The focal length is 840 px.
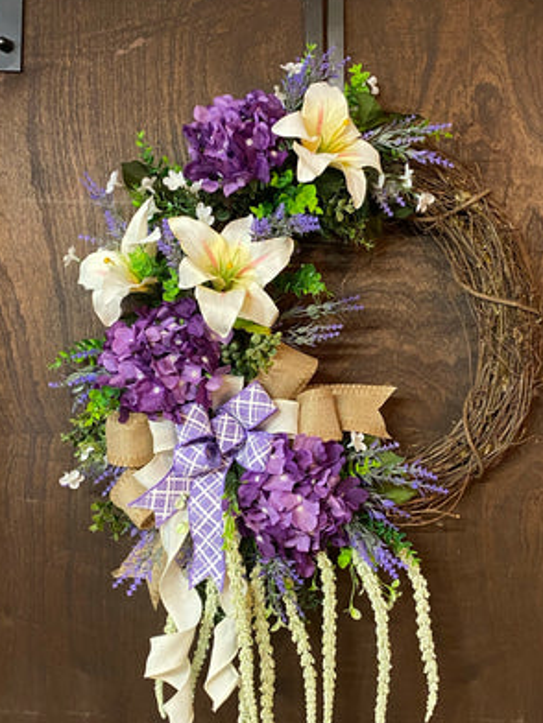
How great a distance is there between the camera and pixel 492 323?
3.79 ft

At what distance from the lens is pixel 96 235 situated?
1243 millimetres

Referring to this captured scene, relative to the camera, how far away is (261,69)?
1.23 metres

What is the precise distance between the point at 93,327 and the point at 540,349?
0.65 m

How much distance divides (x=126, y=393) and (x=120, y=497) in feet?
0.48

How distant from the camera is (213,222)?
1.08 m

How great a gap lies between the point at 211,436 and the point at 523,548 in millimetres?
505

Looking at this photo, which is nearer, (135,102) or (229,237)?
(229,237)

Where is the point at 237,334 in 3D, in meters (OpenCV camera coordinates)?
(-0.04, -0.03, 1.08)

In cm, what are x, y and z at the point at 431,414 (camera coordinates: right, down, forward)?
(23, 8, 120)

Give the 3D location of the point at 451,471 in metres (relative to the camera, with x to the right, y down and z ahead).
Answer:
(0.25, 0.15, 1.15)

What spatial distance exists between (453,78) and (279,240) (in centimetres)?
41

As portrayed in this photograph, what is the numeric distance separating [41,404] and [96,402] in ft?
0.71

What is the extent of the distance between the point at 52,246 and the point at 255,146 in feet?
1.24

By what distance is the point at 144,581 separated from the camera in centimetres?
122

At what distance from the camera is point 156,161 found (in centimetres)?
124

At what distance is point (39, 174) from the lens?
125cm

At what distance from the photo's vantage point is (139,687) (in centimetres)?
123

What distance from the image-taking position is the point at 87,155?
1.25 m
